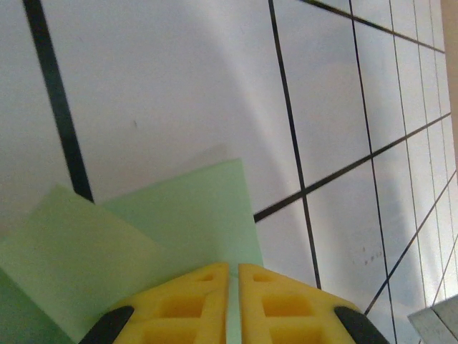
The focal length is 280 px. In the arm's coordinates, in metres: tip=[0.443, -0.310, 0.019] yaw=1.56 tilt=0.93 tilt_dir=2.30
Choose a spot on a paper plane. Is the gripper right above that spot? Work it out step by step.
Paper plane: at (179, 215)
Where the gripper would land: (213, 272)
Gap right in the image ≈ -0.018 m
Gap up in the image ≈ 0.020 m
Image right, in the arm's axes = (cos(yaw), sin(yaw)) = (cos(1.56), sin(1.56)) = (0.011, 1.000)
Image up, in the arm's axes = (-sin(yaw), cos(yaw)) = (-1.000, 0.011)
Move = gap right × image right + gap up × image up = -0.018 × (0.011, 1.000) + 0.020 × (-1.000, 0.011) = (-0.020, -0.018) m
Goal = tip + move = (0.443, -0.310) + (-0.020, -0.018) = (0.423, -0.328) m
Distance to move = √((-0.020)² + (-0.018)²) = 0.027 m
Lined up (within 0.02 m)? 0.027 ≥ 0.02, so no
